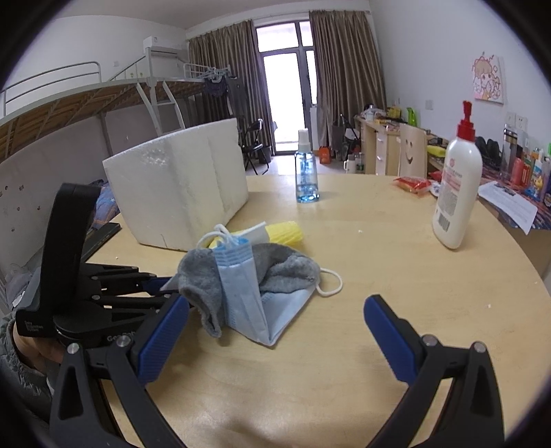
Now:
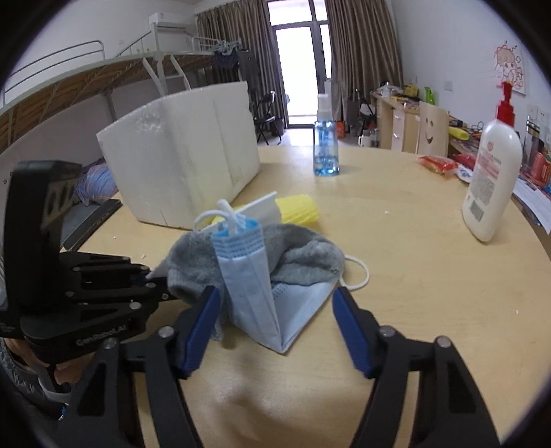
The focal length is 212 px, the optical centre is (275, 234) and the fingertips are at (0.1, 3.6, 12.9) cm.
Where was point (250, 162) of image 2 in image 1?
[240, 192]
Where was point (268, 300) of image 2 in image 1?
[257, 300]
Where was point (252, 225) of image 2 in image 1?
[243, 242]
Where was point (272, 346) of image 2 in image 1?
[262, 340]
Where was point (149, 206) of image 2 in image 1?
[151, 229]
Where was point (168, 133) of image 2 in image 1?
[171, 167]
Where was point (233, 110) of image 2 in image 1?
[225, 146]
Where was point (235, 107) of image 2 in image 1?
[227, 142]
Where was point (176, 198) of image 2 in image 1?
[177, 223]
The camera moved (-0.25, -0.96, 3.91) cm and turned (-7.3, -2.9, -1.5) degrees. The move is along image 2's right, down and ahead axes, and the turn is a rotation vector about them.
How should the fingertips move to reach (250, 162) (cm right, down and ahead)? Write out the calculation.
Match in image 1: (240, 192)
Lens distortion: small
With the camera's turn undone = (240, 192) rotated by (7.3, 2.9, 1.5) degrees = (251, 163)
Parallax in x = 251 - 250 = 1 px, too small to triangulate
Depth by eye ≈ 31.9 cm
Right of the camera ≈ -4.0 cm
Down from the camera ≈ -11.3 cm
Offset = (right, down, depth) - fingertips = (-4.0, -11.3, 31.9) - (0.1, 3.6, 12.9) = (-4.1, -14.9, 19.0) cm
Between the fingers? no
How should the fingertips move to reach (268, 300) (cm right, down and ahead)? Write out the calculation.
Match in image 1: (257, 300)
Lens distortion: small
With the camera's turn undone = (257, 300) rotated by (7.3, 2.9, 1.5) degrees = (267, 271)
Parallax in y = 271 - 300 = -29 px
Pixels from centre = 271 - 234 = 37 px
Depth = (focal length × move down - pixels from centre × move ahead) / parallax = (212 × (-0.96) - 37 × 3.91) / (-29) = (-203.52 - 144.67) / (-29) = -348.19 / (-29) = 12.0 cm
Right of the camera ≈ -0.4 cm
Down from the camera ≈ 3.9 cm
Offset = (right, down, depth) - fingertips = (-0.4, 3.9, 12.0) - (0.1, 3.6, 12.9) = (-0.5, 0.3, -0.9) cm
Between the fingers? yes
